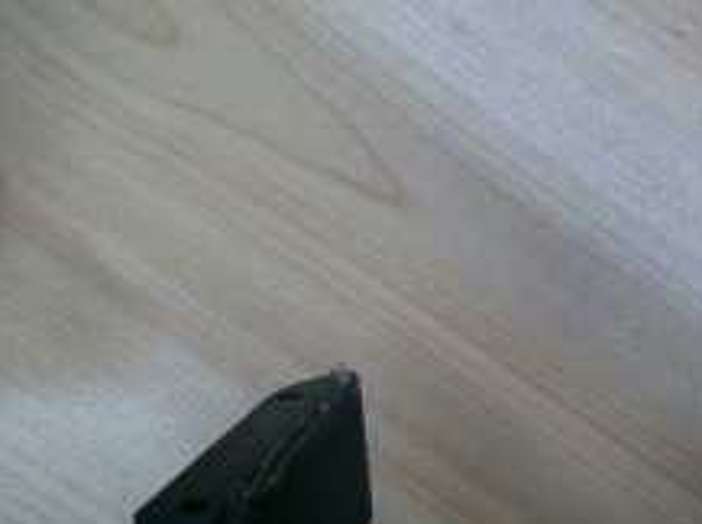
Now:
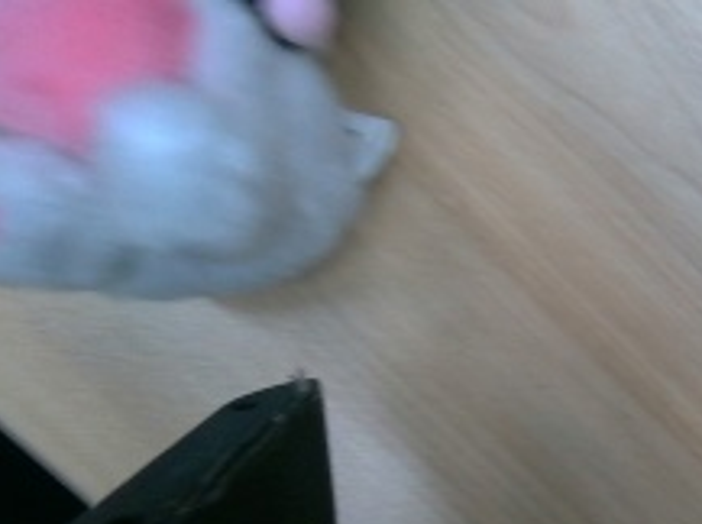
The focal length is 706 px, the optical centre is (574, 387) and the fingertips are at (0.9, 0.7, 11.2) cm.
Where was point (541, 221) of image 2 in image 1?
[184, 257]
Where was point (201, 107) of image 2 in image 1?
out of view
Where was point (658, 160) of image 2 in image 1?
[309, 166]
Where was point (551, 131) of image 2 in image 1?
[180, 155]
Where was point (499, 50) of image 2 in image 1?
[106, 79]
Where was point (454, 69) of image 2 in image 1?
[57, 107]
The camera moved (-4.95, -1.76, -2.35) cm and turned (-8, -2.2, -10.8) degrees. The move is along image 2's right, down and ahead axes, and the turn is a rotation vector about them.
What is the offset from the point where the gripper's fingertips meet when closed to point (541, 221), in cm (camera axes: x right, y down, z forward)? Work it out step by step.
Same point in image 1: (184, 257)
Lens distortion: small
Without the rotation = (184, 257) rotated by (8, 2.2, 10.8) degrees = (244, 85)
Parallax in x = 244 - 541 = -297 px
Pixels from centre = 244 - 574 = -330 px
Depth = (focal length * move right - pixels from centre * move ahead) / parallax = (706 * (-4.95) - (-330) * (-2.35)) / (-297) = (-3494.7 - 775.5) / (-297) = -4270.2 / (-297) = 14.4 cm
Right of the camera = (x - centre x) * depth / focal length = (541 - 574) * 14.4 / 706 = -0.7 cm
Down from the camera = (y - centre y) * depth / focal length = (221 - 387) * 14.4 / 706 = -3.4 cm
Offset = (right, down, depth) - fingertips = (-0.7, -3.4, 14.4) - (0.9, 0.7, 11.2) = (-1.6, -4.1, 3.2) cm
Would the fingertips close on that exact spot? no
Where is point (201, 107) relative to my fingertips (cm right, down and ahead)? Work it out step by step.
Same point in image 1: out of view, so can't triangulate
Depth by eye ~ 9.5 cm
Right of the camera = (x - centre x) * depth / focal length = (201 - 574) * 9.5 / 706 = -5.0 cm
Down from the camera = (y - centre y) * depth / focal length = (107 - 387) * 9.5 / 706 = -3.8 cm
Offset = (right, down, depth) - fingertips = (-5.0, -3.8, 9.5) - (0.9, 0.7, 11.2) = (-5.9, -4.5, -1.7) cm
Would the fingertips close on that exact spot? no
